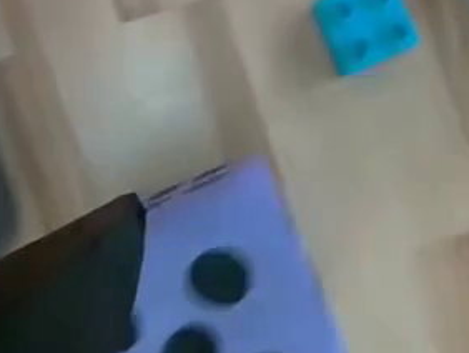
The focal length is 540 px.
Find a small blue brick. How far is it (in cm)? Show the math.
Pixel: (365, 20)
Edges: (324, 41), (405, 6)
Apparent span = sqrt((405 - 324)**2 + (41 - 6)**2) = 88 px
True span ~ 3.4 cm
Distance = focal length * true span / apparent span = 540 * 3.4 / 88 = 20.9 cm
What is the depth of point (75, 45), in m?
0.220
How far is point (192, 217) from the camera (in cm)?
14.6
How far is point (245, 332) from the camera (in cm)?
14.9
